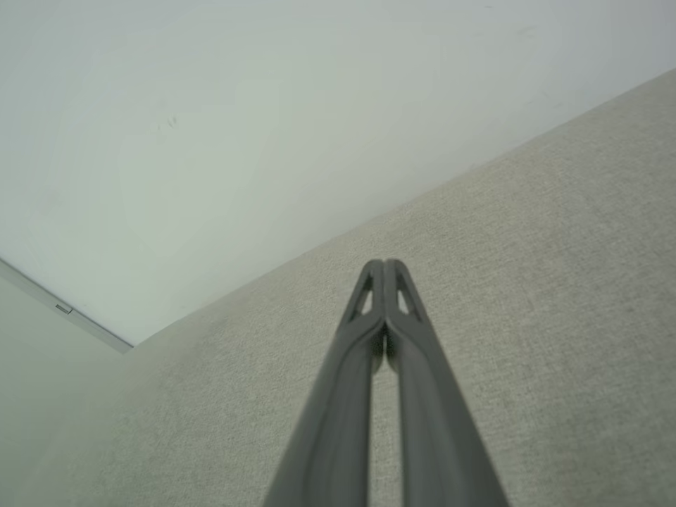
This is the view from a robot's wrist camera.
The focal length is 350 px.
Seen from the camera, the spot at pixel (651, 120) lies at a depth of 25.7 centimetres.
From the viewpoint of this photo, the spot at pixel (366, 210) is 66.2 centimetres away.
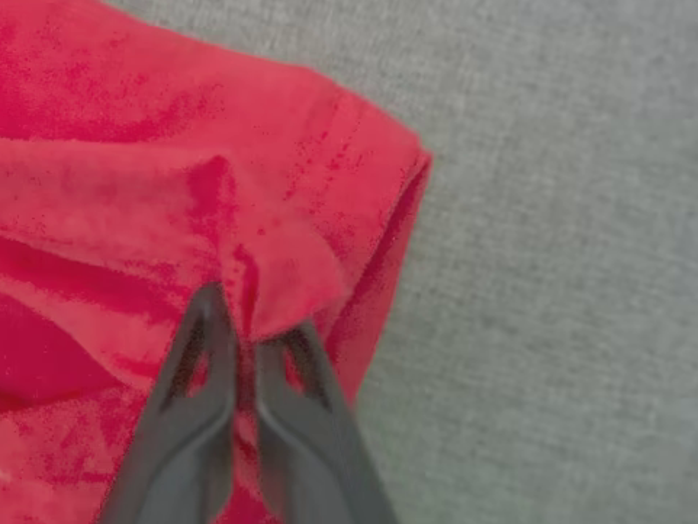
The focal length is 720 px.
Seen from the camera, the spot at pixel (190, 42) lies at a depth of 14.3 centimetres.
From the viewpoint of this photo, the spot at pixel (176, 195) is 12.7 centimetres away.
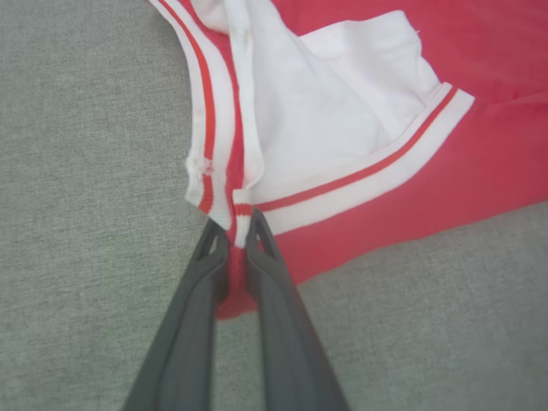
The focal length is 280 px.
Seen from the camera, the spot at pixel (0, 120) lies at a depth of 14.3 centimetres.
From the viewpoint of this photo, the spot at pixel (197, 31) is 15.3 centimetres away.
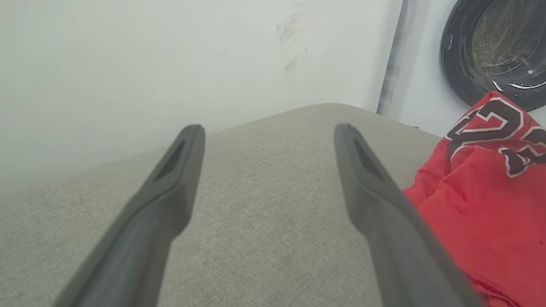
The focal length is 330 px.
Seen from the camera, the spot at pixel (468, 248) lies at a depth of 26.4 centimetres.
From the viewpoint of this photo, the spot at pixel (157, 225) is 7.4 centimetres away.
